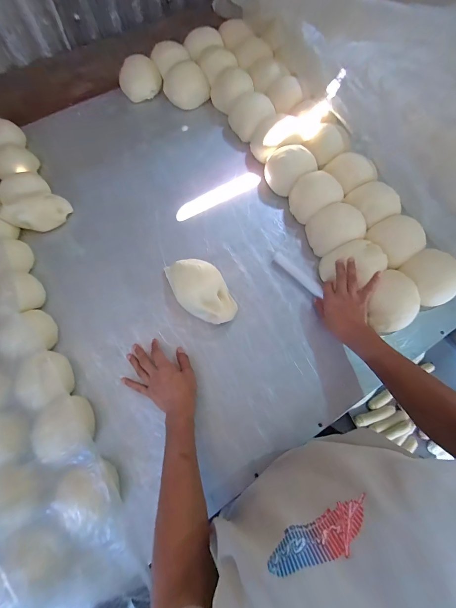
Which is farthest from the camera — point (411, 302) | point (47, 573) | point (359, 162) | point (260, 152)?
point (260, 152)

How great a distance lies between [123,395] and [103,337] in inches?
4.88

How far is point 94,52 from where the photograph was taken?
2.708 feet

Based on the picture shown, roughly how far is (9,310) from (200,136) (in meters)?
0.611

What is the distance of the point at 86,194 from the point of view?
2.189ft

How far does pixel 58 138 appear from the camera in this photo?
0.719 m

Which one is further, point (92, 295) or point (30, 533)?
point (92, 295)

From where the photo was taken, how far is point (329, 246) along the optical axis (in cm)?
59.9

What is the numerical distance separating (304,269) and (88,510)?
22.42 inches

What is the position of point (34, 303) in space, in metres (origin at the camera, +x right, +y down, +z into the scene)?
(-0.378, -0.001, 0.538)

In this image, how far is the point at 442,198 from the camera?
0.612 metres

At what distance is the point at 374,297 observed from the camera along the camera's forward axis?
1.736 feet

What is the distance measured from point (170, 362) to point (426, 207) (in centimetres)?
64.4

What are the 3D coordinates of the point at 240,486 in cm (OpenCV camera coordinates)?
(2.0, 30.7, 46.4)

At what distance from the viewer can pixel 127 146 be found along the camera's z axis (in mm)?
725

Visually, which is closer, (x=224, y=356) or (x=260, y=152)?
(x=224, y=356)

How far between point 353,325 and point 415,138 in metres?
0.500

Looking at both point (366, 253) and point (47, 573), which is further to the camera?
point (366, 253)

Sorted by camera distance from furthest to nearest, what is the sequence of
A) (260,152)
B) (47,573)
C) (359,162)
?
(260,152) → (359,162) → (47,573)

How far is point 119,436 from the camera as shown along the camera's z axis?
19.48 inches

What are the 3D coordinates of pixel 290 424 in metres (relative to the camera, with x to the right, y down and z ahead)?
(0.115, 0.222, 0.508)

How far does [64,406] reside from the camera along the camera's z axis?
0.453 meters

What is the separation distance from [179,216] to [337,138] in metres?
0.412
